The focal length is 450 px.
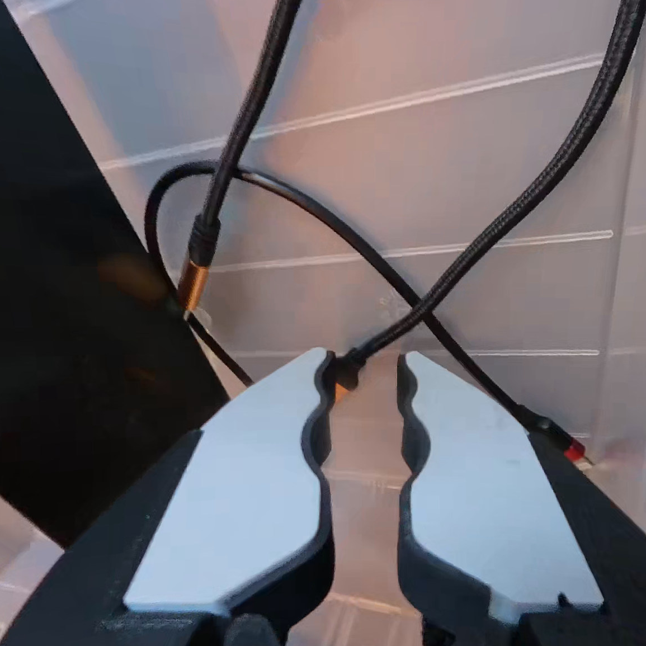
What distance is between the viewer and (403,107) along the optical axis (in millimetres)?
105

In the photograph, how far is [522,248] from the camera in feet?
0.362

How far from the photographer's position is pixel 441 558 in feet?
0.206

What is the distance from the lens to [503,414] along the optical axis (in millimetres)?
94

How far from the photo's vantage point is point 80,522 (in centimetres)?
12.1

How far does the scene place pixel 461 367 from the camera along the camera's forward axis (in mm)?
139

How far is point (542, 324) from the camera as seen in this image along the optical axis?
119mm

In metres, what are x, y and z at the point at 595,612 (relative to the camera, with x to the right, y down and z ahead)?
(0.038, 0.040, 0.053)

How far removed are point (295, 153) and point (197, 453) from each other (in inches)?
3.02

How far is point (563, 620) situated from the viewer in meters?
0.053

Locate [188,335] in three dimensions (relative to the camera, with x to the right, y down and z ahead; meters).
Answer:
(-0.045, 0.007, 0.162)

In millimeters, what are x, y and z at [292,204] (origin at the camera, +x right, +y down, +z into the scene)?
(-7, -30, 129)

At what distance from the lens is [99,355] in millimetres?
132
